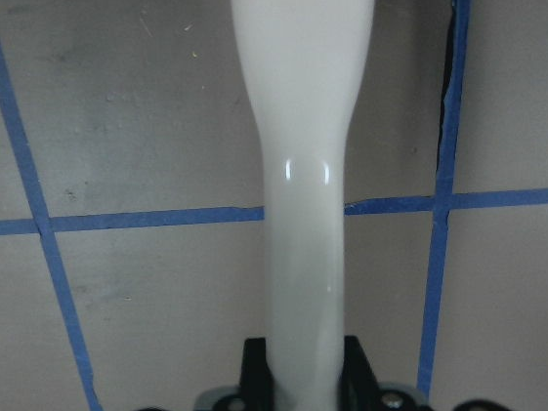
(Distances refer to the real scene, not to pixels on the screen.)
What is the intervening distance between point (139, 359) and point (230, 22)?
229 millimetres

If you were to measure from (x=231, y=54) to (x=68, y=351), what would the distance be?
0.756ft

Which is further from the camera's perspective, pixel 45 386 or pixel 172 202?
pixel 45 386

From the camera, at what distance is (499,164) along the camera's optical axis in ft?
0.84

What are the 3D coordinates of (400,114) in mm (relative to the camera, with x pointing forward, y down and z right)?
(243, -48, 67)

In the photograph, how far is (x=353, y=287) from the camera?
0.949ft

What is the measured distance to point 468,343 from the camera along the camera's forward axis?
1.009 ft

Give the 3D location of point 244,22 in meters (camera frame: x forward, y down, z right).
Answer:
(0.122, -0.049, -0.008)

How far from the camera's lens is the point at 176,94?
0.786 ft

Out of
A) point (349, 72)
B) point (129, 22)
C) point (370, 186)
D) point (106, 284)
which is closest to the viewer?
point (349, 72)

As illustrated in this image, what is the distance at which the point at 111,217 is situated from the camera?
0.27 m

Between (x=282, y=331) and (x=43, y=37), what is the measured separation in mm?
197

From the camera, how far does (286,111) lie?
4.87 inches

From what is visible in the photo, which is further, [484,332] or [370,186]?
[484,332]

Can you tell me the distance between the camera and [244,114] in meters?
0.24

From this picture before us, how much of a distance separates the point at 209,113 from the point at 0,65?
0.11 metres

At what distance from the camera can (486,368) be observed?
0.32m

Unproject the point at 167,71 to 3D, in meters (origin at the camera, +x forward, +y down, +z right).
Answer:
(0.235, -0.070, -0.055)

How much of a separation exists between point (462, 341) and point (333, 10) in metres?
0.26

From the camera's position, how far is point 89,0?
8.69 inches

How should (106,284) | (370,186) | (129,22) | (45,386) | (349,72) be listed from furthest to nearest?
(45,386) → (106,284) → (370,186) → (129,22) → (349,72)

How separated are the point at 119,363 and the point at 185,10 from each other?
0.24 metres
